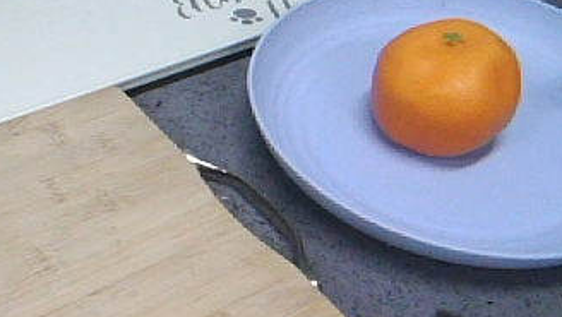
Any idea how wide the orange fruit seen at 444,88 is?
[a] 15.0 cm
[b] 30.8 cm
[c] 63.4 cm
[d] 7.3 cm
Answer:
[d]
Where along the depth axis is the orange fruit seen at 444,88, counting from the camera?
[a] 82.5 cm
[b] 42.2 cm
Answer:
[b]
